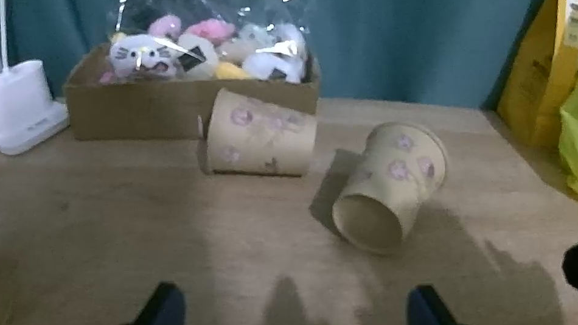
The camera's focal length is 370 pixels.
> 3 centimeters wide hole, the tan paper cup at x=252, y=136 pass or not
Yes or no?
No
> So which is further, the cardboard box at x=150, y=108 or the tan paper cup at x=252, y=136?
the cardboard box
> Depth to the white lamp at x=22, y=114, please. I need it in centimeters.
Around 34.1 centimeters.
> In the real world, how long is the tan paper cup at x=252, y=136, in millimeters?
I'd put the tan paper cup at x=252, y=136 at 83 millimeters.
